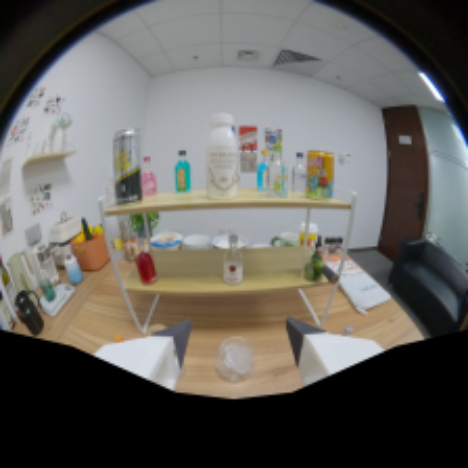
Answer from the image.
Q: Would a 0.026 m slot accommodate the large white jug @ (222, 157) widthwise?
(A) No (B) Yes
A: (A) No
